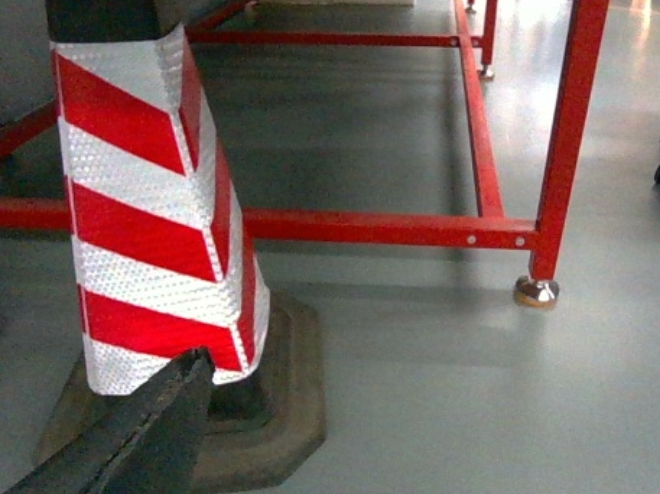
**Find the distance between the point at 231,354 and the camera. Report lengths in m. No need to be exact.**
About 0.73 m.

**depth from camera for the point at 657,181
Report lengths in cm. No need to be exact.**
137 cm.

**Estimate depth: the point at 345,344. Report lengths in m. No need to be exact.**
Approximately 0.94 m.

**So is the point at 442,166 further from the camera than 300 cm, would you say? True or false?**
False

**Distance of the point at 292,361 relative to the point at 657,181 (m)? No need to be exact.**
About 1.06 m.

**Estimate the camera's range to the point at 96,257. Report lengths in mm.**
Approximately 667 mm.

